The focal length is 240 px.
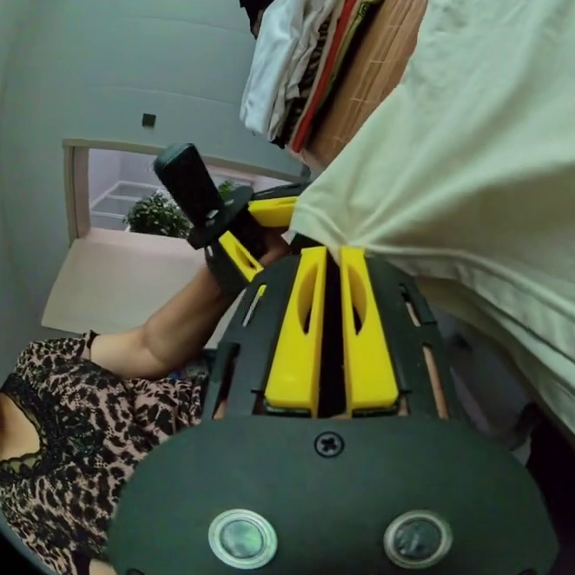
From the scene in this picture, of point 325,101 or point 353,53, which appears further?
point 325,101

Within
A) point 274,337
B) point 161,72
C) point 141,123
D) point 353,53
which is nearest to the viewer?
point 274,337

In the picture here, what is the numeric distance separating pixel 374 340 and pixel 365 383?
1.5cm

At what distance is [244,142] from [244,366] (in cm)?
196.9

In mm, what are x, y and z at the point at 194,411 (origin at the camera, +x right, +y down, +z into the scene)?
(-140, 178, 323)

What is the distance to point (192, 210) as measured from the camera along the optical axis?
0.747 feet

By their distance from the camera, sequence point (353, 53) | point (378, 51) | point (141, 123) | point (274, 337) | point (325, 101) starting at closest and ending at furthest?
point (274, 337)
point (378, 51)
point (353, 53)
point (325, 101)
point (141, 123)

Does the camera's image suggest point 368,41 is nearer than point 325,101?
Yes

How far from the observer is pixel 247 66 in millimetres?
1265

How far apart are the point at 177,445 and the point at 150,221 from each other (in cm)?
325.4

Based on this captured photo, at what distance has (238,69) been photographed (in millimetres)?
1270

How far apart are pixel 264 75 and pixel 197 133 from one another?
1509 mm

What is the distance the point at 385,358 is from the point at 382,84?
32.4cm

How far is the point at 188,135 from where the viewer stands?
60.94 inches

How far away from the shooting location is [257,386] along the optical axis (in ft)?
0.221

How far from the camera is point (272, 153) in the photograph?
5.749 ft

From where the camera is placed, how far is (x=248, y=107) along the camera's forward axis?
0.464 metres

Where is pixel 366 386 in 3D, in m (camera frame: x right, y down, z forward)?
(0.021, 0.028, 0.063)

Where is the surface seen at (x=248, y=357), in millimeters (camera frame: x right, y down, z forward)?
(-12, 22, 75)

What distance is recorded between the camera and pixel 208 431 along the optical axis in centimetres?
5.4

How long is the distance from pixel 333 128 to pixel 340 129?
33 millimetres

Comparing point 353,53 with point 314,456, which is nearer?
point 314,456

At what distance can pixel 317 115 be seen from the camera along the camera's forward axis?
0.395 metres
